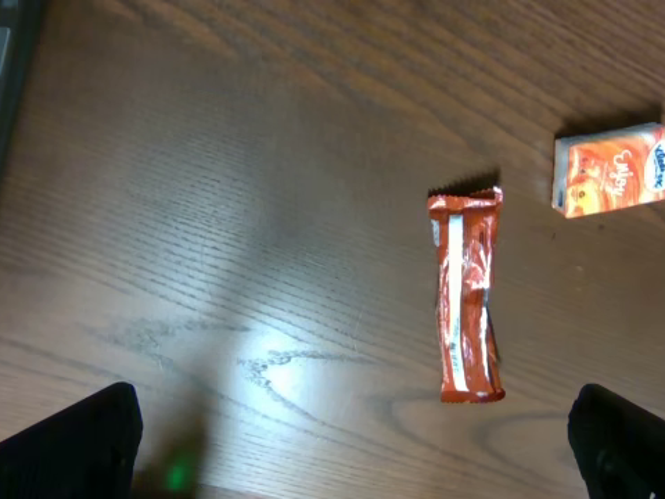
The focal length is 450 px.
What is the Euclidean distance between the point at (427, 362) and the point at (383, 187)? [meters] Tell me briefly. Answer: Around 0.153m, point to point.
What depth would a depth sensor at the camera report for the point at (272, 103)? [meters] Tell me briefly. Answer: Roughly 0.294m.
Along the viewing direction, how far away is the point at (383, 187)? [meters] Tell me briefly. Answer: Its depth is about 0.317m.
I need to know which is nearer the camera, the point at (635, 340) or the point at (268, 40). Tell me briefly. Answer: The point at (268, 40) is nearer the lens.
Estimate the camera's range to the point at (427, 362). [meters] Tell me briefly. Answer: 0.370m from the camera.
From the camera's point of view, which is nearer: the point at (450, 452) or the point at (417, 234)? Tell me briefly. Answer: the point at (417, 234)
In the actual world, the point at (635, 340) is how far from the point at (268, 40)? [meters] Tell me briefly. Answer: approx 0.380m
